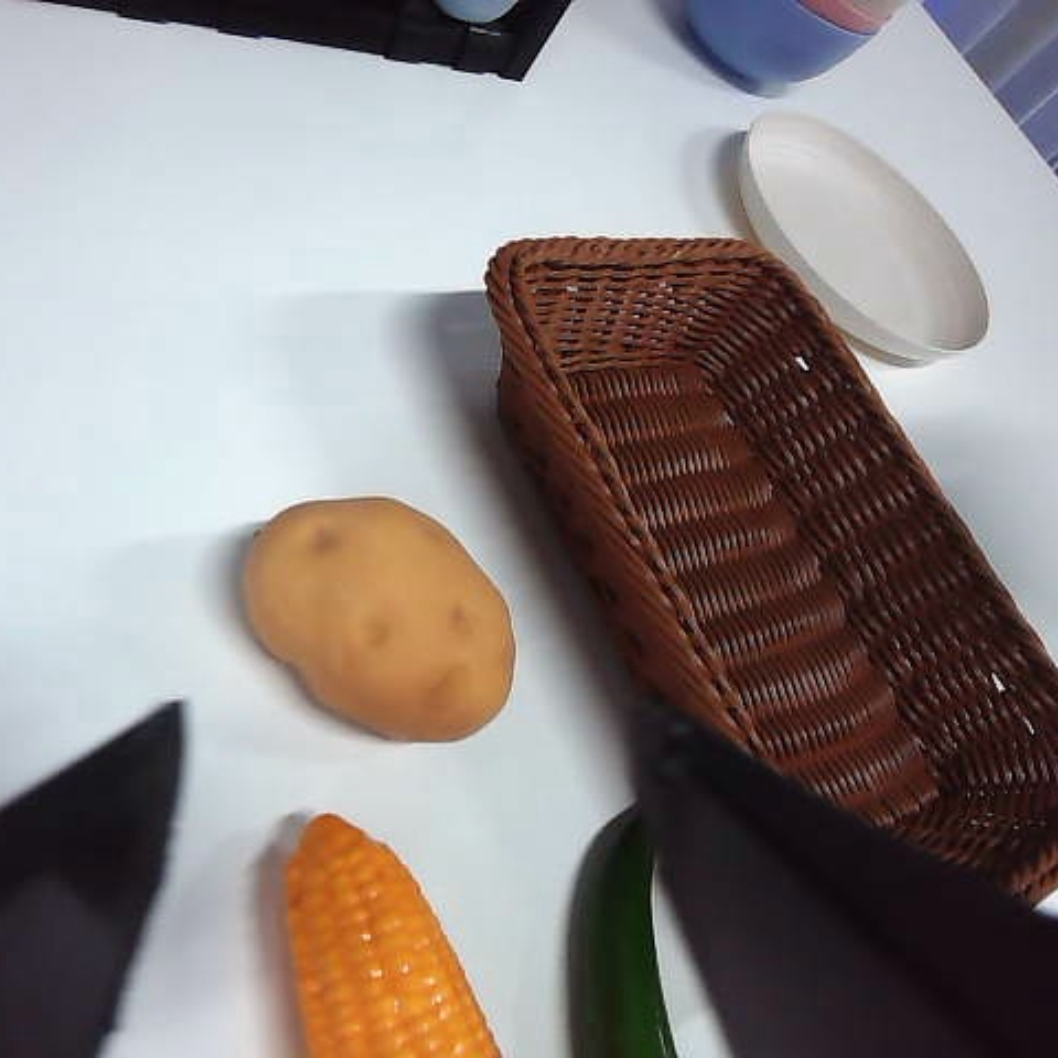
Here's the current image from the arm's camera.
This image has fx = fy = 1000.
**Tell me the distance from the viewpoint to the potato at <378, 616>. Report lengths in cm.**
~29.1 centimeters.

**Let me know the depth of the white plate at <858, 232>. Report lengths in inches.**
~27.3 inches.

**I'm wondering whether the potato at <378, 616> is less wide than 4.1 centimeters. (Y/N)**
N.

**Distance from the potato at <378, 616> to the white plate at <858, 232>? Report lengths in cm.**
~56.2 centimeters.

